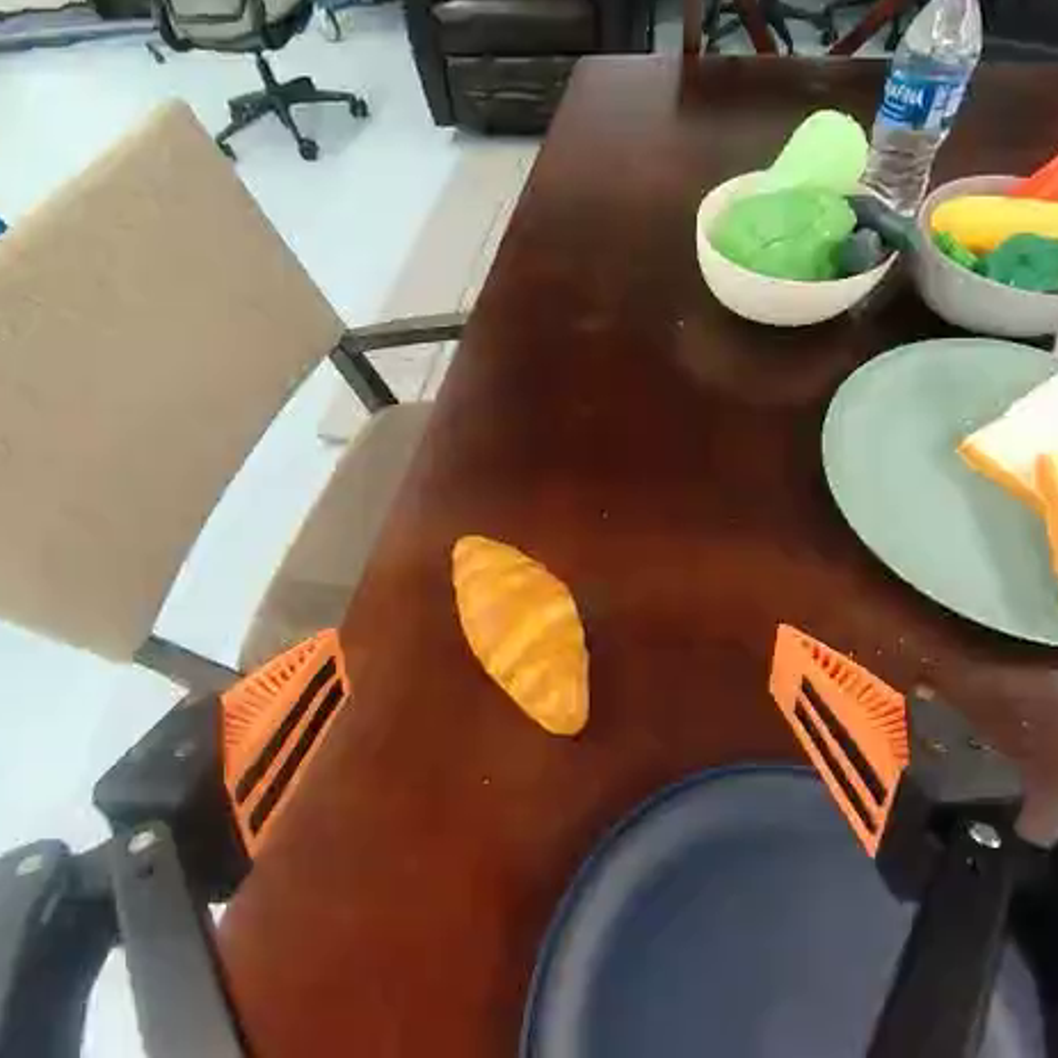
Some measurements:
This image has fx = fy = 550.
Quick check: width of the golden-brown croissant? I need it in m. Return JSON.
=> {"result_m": 0.066}
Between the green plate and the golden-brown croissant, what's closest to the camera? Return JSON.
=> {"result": "golden-brown croissant"}
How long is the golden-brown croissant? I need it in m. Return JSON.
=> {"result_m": 0.122}
